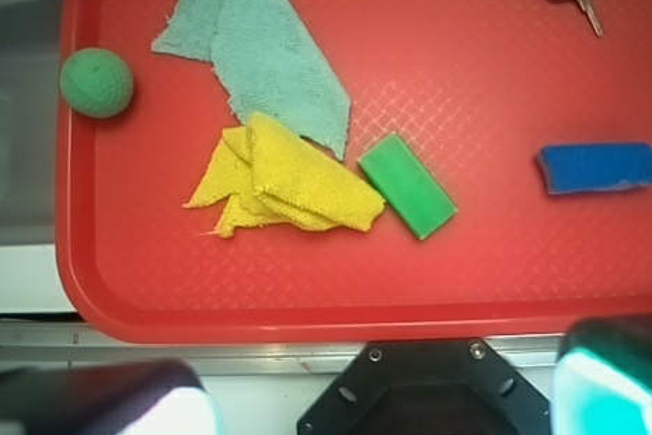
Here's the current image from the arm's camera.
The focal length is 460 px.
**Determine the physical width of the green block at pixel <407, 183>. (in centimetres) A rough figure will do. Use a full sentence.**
Edge to edge, the green block at pixel <407, 183> spans 3 centimetres.

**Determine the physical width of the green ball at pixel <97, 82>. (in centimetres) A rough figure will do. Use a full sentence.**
Edge to edge, the green ball at pixel <97, 82> spans 4 centimetres.

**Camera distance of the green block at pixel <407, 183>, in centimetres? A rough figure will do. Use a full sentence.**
The z-distance from the camera to the green block at pixel <407, 183> is 27 centimetres.

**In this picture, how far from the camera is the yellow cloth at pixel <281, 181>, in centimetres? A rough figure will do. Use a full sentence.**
The yellow cloth at pixel <281, 181> sits 24 centimetres from the camera.

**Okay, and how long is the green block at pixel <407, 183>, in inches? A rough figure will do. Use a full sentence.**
Measured along its longest side, the green block at pixel <407, 183> is about 2 inches.

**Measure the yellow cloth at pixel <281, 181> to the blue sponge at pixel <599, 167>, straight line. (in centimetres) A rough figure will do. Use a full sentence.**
A string stretched from the yellow cloth at pixel <281, 181> to the blue sponge at pixel <599, 167> would measure 19 centimetres.

